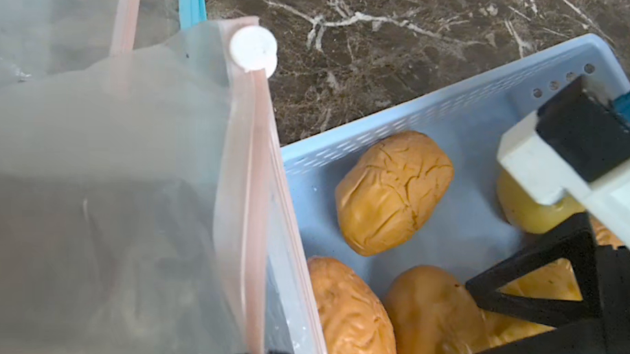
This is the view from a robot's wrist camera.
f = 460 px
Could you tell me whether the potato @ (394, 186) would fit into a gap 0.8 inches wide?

No

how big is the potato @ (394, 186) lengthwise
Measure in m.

0.083

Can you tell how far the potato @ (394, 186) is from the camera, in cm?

27.7

